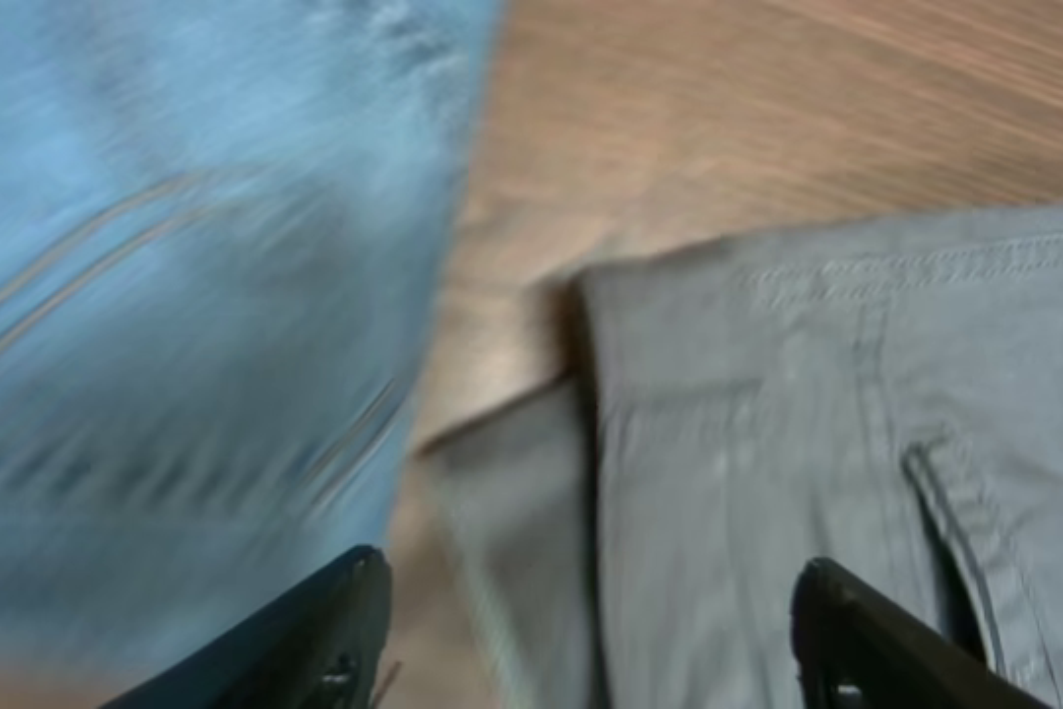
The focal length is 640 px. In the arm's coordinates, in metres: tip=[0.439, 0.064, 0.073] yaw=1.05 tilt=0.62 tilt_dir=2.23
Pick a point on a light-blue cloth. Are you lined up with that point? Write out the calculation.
Light-blue cloth: pixel (215, 144)
Going straight down, the gripper lands at: (510, 511)
Error right in the image: about -0.069 m
Error up in the image: about 0.080 m
Image right, in the arm's axes = (cos(yaw), sin(yaw)) = (cos(1.05), sin(1.05)) = (0.498, 0.867)
Image up, in the arm's axes = (-sin(yaw), cos(yaw)) = (-0.867, 0.498)
Move = error right * image right + error up * image up = -0.069 * (0.498, 0.867) + 0.080 * (-0.867, 0.498) = (-0.104, -0.020) m
Goal = tip + move = (0.439, 0.064) + (-0.104, -0.020) = (0.335, 0.044) m
Length of the move = sqrt((-0.104)^2 + (-0.020)^2) = 0.106 m
Lined up (within 0.02 m)? 0.106 >= 0.02, so no
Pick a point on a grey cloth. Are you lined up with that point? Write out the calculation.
Grey cloth: pixel (884, 383)
Going straight down, the gripper lands at: (510, 511)
Error right in the image: about 0.117 m
Error up in the image: about 0.039 m
Image right, in the arm's axes = (cos(yaw), sin(yaw)) = (cos(1.05), sin(1.05)) = (0.498, 0.867)
Image up, in the arm's axes = (-sin(yaw), cos(yaw)) = (-0.867, 0.498)
Move = error right * image right + error up * image up = 0.117 * (0.498, 0.867) + 0.039 * (-0.867, 0.498) = (0.024, 0.121) m
Goal = tip + move = (0.439, 0.064) + (0.024, 0.121) = (0.463, 0.185) m
Length of the move = sqrt(0.024^2 + 0.121^2) = 0.123 m
Lined up (within 0.02 m)? 0.123 >= 0.02, so no
